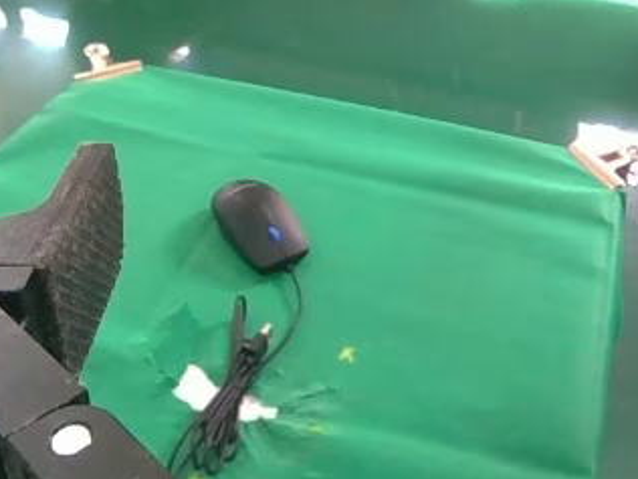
> The black mouse at (259,225) less wide than 120 mm?
yep
> If I'm looking through this camera, how far away is the black mouse at (259,225)? Tell me briefly.
Depth: 728 mm.
